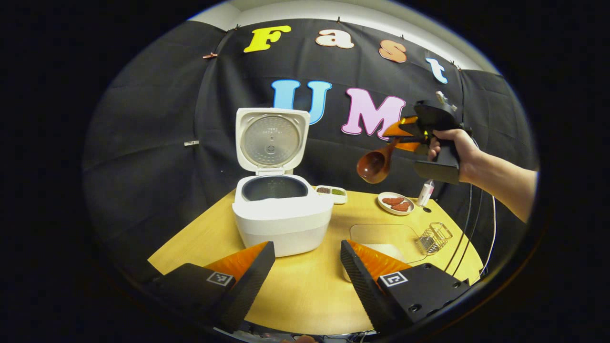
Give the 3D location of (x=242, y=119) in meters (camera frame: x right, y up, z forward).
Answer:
(-0.199, 0.198, 0.420)

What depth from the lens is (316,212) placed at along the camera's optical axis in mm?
315

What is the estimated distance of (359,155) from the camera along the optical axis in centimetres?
81.9

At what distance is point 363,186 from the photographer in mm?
873

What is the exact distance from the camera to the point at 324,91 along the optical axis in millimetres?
712

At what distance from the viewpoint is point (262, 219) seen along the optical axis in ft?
0.91

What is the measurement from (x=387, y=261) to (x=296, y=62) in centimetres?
99.8

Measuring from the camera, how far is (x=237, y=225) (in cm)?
29.3

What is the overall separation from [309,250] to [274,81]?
933 millimetres

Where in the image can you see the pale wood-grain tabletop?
(305,290)

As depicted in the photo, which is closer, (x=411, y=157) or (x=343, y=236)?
(x=343, y=236)

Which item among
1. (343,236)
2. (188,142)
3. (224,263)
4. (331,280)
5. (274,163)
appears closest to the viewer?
(224,263)

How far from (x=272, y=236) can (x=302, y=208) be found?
96mm

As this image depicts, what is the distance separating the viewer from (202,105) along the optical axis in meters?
0.71

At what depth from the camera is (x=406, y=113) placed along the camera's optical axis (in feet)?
2.25

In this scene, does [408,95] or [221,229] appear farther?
[408,95]

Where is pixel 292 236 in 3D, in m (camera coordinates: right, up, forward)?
(-0.029, -0.156, 0.318)

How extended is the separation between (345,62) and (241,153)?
0.80 m
